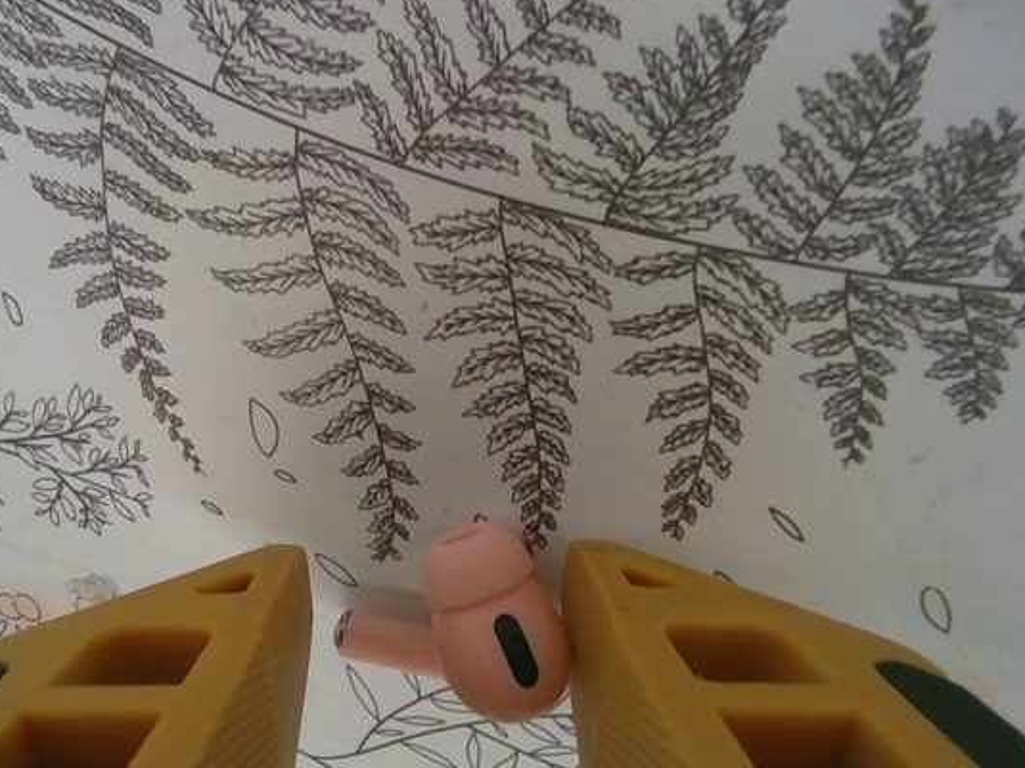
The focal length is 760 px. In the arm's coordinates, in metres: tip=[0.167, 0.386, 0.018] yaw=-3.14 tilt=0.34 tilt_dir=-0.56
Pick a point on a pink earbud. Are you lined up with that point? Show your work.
Pink earbud: at (497, 642)
Where the gripper would land: (437, 581)
Error right in the image ≈ 0.009 m
Error up in the image ≈ -0.003 m
Image right, in the arm's axes = (cos(yaw), sin(yaw)) = (cos(-3.14), sin(-3.14)) = (-1.000, -0.002)
Image up, in the arm's axes = (-sin(yaw), cos(yaw)) = (0.002, -1.000)
Move = error right × image right + error up × image up = 0.009 × (-1.000, -0.002) + (-0.003) × (0.002, -1.000) = (-0.009, 0.003) m
Target = tip + move = (0.167, 0.386) + (-0.009, 0.003) = (0.158, 0.389) m
Length of the move = √((-0.009)² + 0.003²) = 0.009 m
Lined up (within 0.02 m)? 0.009 < 0.02, so yes
